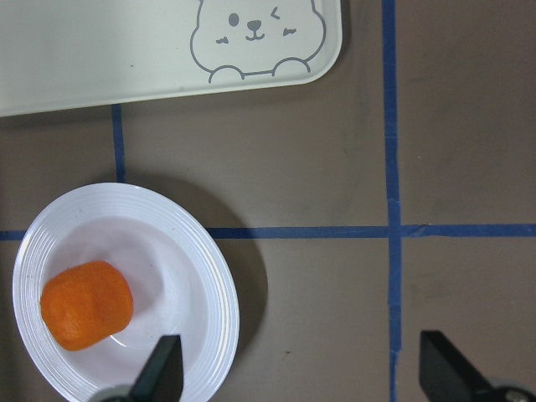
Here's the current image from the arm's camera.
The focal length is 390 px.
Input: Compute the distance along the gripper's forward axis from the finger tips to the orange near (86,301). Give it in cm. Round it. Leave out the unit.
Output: 15
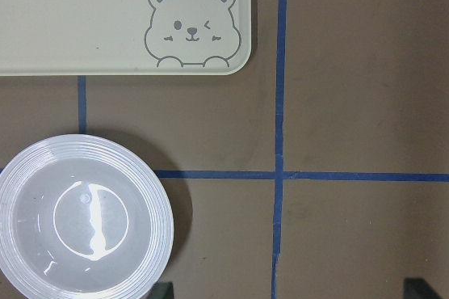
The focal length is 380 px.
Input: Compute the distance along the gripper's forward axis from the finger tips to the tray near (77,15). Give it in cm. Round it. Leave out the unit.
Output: 31
